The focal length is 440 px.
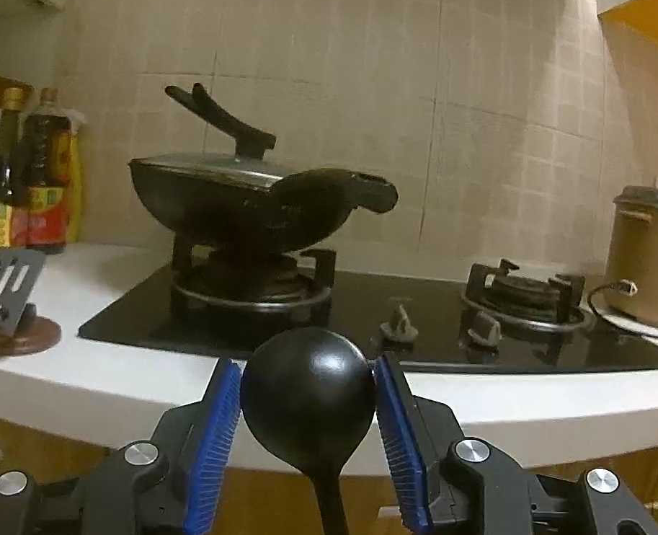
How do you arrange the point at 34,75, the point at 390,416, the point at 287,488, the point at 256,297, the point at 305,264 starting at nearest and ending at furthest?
the point at 390,416 < the point at 287,488 < the point at 256,297 < the point at 305,264 < the point at 34,75

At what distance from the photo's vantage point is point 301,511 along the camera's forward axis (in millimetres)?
337

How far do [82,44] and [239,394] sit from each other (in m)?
0.962

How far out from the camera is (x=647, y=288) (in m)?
0.656

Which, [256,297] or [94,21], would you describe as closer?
[256,297]

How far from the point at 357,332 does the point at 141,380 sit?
0.798 feet

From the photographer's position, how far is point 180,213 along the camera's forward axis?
0.495 meters

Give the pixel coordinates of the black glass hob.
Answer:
[382,320]

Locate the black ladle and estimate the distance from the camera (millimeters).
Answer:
(308, 396), 109 millimeters

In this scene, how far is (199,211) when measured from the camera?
48.6 cm

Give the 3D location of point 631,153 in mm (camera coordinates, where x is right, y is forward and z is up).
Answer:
(778, 912, 286)

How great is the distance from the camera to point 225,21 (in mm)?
783

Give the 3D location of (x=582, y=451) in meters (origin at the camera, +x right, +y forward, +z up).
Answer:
(0.235, 0.334, -0.169)

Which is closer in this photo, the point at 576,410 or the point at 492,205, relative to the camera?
the point at 576,410

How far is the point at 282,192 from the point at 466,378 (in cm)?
24.8

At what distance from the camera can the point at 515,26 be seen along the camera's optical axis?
0.832 m

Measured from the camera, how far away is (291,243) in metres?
0.541

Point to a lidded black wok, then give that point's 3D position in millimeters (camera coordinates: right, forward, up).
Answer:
[238, 205], at (-97, 463, 67)

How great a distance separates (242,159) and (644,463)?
60.5 cm

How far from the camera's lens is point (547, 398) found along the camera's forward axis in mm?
358
